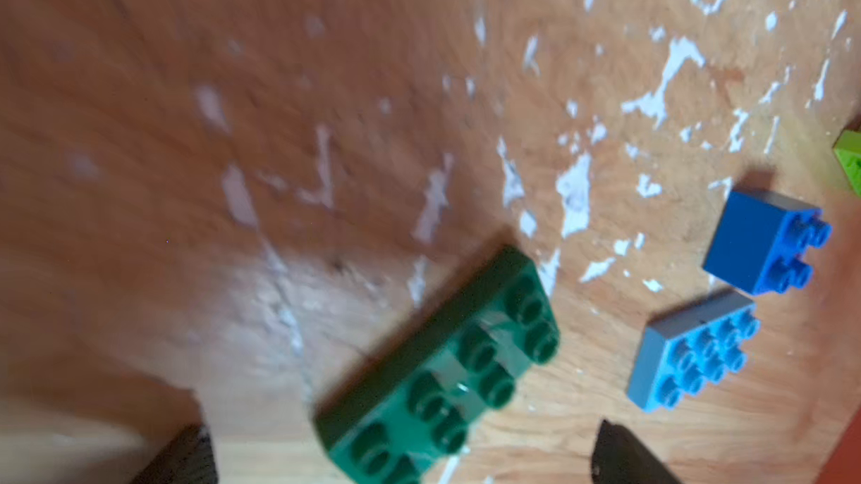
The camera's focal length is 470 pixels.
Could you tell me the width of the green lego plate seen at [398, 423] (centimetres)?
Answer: 2.8 centimetres
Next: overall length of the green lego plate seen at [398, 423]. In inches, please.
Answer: 2.4 inches
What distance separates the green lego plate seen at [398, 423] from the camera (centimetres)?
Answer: 11.0 centimetres
